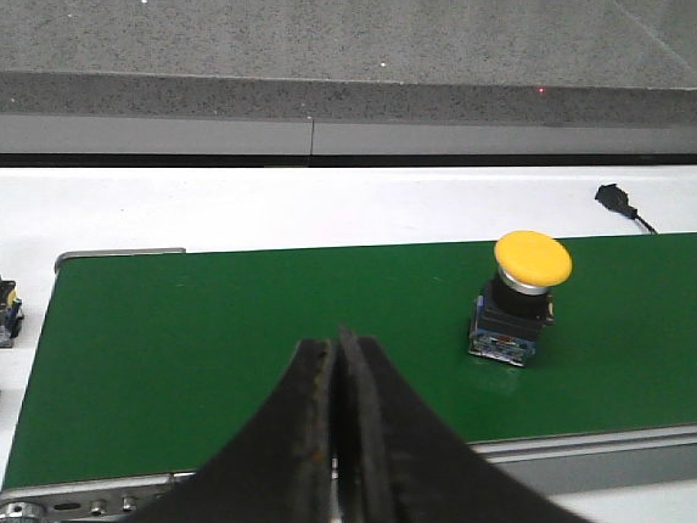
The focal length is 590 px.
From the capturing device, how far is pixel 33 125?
51.2cm

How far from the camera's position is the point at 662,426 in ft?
1.082

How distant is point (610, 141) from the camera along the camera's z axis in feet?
2.037

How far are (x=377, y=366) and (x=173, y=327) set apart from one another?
0.261 metres

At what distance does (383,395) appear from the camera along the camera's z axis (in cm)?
9.3

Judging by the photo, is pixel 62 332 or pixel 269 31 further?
pixel 269 31

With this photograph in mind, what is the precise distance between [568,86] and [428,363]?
0.336m

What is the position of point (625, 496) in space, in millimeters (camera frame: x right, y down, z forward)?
(167, 141, 372)

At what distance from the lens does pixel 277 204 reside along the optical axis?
532 mm

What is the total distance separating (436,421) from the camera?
0.281 ft

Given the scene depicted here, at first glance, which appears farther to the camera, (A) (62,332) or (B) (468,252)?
(B) (468,252)

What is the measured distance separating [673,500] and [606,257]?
0.512ft

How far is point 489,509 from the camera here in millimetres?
63

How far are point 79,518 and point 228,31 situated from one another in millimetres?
442

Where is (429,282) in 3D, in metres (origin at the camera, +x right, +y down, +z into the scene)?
(0.053, 0.014, 0.390)

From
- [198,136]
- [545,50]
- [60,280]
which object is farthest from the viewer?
[545,50]

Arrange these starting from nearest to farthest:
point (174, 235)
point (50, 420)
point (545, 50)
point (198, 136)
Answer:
point (50, 420) < point (174, 235) < point (198, 136) < point (545, 50)

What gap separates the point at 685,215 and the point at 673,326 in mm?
246

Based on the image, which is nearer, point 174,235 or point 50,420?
point 50,420

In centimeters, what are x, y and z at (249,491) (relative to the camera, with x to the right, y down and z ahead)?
(-1.1, 2.5, 6.5)

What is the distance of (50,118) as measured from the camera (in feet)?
1.668

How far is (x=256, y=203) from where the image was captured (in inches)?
20.86

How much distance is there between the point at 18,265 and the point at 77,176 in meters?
0.113
